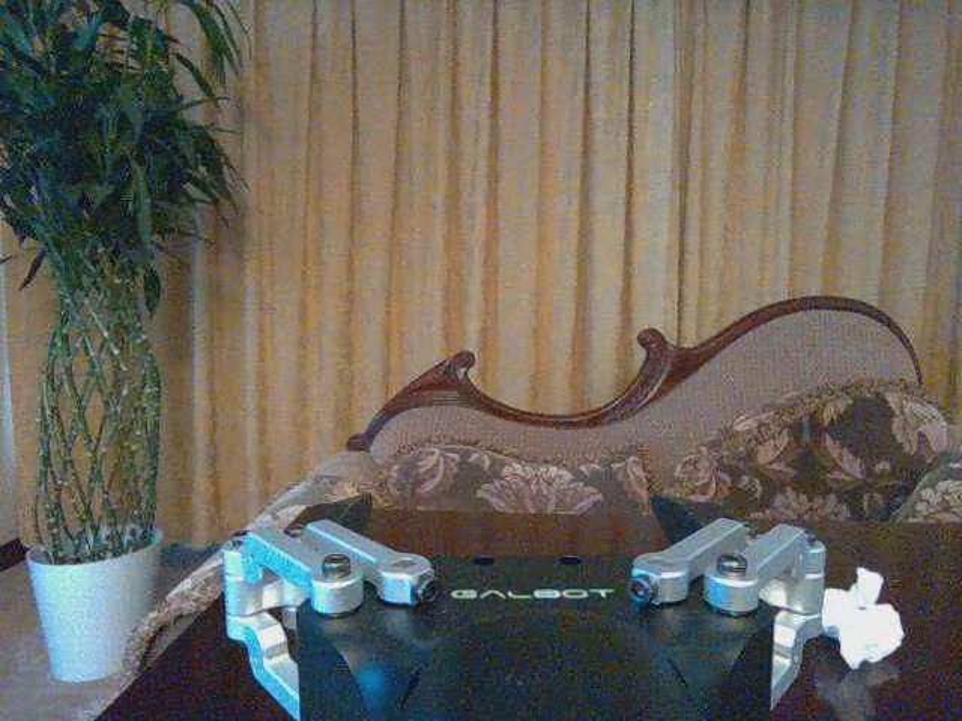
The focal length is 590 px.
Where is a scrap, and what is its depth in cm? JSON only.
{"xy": [860, 616], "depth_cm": 35.1}
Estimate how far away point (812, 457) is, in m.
1.469
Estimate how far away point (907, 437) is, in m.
1.442
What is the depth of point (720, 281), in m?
2.294
